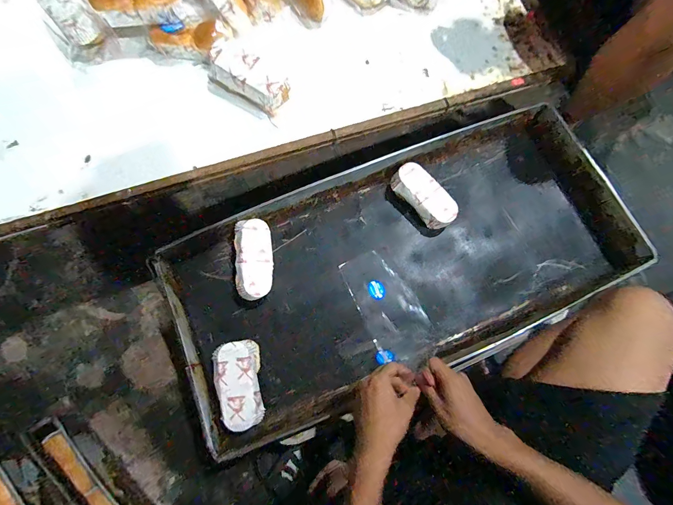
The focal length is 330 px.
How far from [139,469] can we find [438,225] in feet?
2.573

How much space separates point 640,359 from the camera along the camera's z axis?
1.413ft

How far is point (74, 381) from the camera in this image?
0.721 m

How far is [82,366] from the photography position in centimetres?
73.5

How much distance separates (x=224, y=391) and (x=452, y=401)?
0.355 meters

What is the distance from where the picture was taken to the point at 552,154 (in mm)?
658

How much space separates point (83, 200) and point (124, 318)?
337 millimetres

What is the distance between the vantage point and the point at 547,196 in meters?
0.668

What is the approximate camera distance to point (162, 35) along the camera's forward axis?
0.579 m

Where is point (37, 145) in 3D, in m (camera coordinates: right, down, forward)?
(-0.502, -0.179, 0.565)

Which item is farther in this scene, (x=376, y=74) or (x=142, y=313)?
(x=142, y=313)

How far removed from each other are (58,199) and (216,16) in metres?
0.406

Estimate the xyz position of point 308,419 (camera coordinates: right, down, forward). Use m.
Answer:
(-0.048, 0.289, 0.560)

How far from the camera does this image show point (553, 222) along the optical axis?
65.4cm

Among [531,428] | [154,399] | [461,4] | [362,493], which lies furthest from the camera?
[154,399]

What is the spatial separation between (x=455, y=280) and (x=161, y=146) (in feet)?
1.912

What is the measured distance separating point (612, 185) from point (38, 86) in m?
1.057

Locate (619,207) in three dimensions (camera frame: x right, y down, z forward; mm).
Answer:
(527, -83, 593)

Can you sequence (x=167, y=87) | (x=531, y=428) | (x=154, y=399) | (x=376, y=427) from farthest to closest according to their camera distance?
(x=154, y=399), (x=167, y=87), (x=531, y=428), (x=376, y=427)

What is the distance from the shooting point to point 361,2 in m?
0.624

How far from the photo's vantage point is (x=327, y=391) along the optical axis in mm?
575

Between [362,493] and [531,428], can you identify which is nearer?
[362,493]

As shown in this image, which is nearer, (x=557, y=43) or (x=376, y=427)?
(x=376, y=427)
